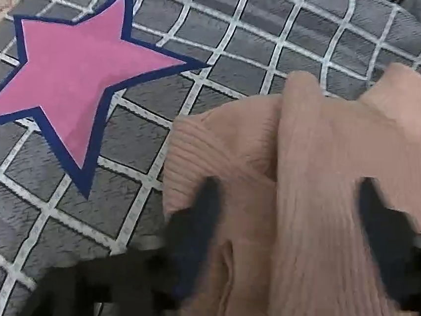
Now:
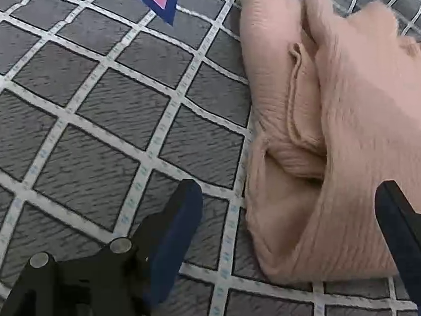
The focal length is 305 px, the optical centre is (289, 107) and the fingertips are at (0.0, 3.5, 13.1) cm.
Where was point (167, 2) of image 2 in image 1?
[86, 155]
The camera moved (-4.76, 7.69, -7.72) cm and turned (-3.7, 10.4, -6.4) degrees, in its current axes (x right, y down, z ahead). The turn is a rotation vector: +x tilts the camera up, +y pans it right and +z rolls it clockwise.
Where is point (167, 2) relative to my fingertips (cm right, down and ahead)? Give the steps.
In image 1: (86, 155)
Lens distortion: too large to triangulate
Depth ≈ 19.0 cm
Right of the camera ≈ -8.5 cm
Down from the camera ≈ -7.2 cm
Offset = (right, down, depth) − fingertips = (-8.5, -7.2, 19.0) − (0.0, 3.5, 13.1) = (-8.5, -10.7, 5.9) cm
Would closing now pinch that exact spot? no
